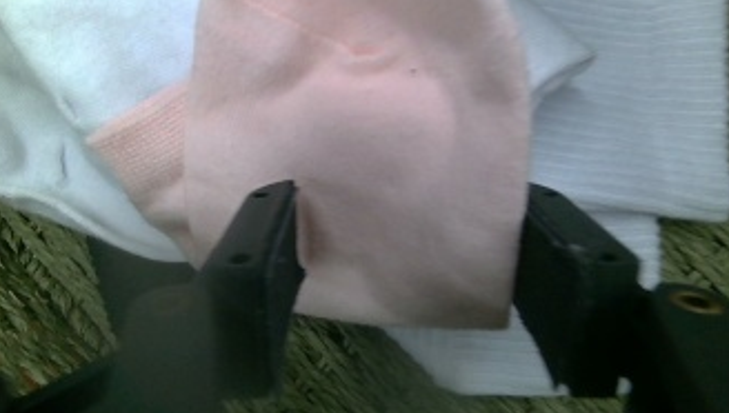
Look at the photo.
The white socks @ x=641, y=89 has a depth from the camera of 13.0 centimetres.
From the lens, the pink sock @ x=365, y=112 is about 9.9 centimetres away.
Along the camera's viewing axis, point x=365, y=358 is 15.1 centimetres out.
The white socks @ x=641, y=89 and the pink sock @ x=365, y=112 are 8.2 centimetres apart.
